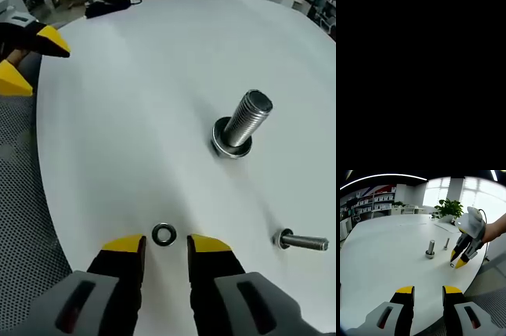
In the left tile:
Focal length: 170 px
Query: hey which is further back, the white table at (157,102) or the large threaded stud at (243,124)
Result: The white table
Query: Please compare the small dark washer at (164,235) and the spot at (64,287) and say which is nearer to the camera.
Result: The spot at (64,287)
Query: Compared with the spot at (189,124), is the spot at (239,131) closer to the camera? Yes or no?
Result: Yes
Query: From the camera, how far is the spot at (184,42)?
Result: 188 millimetres
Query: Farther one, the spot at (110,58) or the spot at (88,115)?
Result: The spot at (110,58)
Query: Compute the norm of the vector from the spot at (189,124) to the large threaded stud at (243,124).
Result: 62 millimetres
